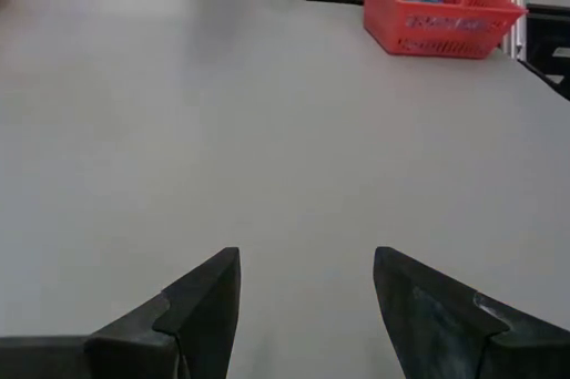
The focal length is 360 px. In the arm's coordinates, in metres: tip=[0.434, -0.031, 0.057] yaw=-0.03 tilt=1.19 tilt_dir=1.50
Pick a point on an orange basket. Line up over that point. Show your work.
Orange basket: at (454, 28)
Going straight down, the gripper lands at: (282, 356)
Offset right in the image ≈ 0.180 m
Offset up in the image ≈ 0.334 m
Image right, in the arm's axes = (cos(yaw), sin(yaw)) = (cos(-0.03), sin(-0.03)) = (1.000, -0.030)
Image up, in the arm's axes = (-sin(yaw), cos(yaw)) = (0.030, 1.000)
Move = offset right · image right + offset up · image up = 0.180 · (1.000, -0.030) + 0.334 · (0.030, 1.000) = (0.190, 0.329) m
Goal = tip + move = (0.434, -0.031) + (0.190, 0.329) = (0.624, 0.298) m
Length of the move = √(0.190² + 0.329²) = 0.380 m
Lined up to begin with (within 0.02 m)? 0.380 ≥ 0.02, so no
